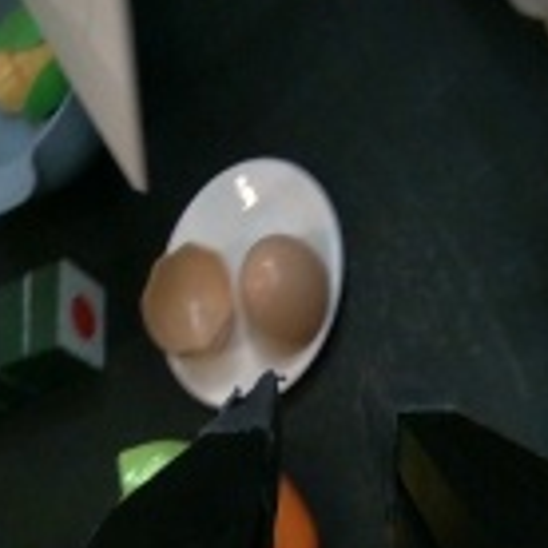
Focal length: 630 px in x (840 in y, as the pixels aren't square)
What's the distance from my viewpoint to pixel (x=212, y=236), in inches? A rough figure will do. 13 inches
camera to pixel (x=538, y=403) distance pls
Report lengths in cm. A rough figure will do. 25 centimeters
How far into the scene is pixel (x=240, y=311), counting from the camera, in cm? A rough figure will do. 31 centimeters
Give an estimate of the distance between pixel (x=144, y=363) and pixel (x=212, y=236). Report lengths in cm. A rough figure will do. 6 centimeters
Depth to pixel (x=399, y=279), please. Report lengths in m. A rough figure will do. 0.29 meters
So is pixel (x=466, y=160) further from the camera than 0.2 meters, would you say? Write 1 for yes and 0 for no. 1
